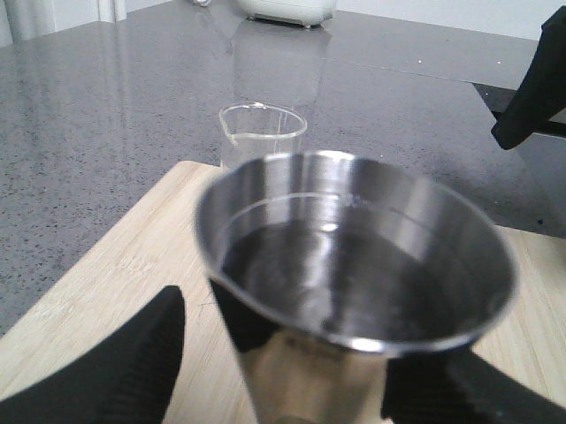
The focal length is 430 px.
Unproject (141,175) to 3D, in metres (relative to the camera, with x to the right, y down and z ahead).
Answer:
(-0.107, -0.014, 0.329)

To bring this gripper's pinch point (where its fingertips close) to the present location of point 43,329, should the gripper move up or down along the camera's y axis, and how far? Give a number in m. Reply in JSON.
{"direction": "down", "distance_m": 0.022}

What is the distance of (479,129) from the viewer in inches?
19.92

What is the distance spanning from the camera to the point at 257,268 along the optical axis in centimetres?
10.6

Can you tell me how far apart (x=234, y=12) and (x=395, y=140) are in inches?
26.10

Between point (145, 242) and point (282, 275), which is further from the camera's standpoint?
point (145, 242)

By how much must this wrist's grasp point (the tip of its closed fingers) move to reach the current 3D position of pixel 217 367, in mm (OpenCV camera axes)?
(-25, 35, 57)

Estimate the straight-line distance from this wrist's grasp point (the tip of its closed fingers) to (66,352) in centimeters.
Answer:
10.4

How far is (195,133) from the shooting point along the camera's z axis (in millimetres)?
403

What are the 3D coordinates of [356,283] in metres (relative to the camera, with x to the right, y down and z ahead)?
(0.018, 0.022, 0.106)

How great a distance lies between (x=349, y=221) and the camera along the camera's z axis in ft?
0.358

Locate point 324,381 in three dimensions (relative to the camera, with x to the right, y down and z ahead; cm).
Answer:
(0.7, 3.3, 7.7)

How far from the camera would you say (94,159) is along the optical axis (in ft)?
1.116

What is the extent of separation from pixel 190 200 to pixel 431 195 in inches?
8.13

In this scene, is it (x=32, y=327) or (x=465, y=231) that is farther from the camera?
(x=32, y=327)

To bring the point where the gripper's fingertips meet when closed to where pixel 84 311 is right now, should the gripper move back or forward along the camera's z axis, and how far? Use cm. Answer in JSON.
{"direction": "forward", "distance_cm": 7.3}

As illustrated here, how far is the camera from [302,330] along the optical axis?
6.8cm

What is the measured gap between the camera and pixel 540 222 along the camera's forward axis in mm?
341

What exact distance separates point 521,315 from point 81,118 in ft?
1.238

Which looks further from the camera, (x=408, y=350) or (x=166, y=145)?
(x=166, y=145)

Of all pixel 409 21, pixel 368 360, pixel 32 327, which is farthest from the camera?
pixel 409 21

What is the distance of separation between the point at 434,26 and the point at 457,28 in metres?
0.068

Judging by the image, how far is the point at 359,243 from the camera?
10.8 centimetres

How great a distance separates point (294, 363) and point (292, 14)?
90.6 centimetres

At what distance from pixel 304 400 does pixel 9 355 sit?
0.138 m

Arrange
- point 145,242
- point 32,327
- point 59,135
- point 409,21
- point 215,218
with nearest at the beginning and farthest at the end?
point 215,218, point 32,327, point 145,242, point 59,135, point 409,21

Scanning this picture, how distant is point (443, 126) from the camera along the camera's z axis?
500mm
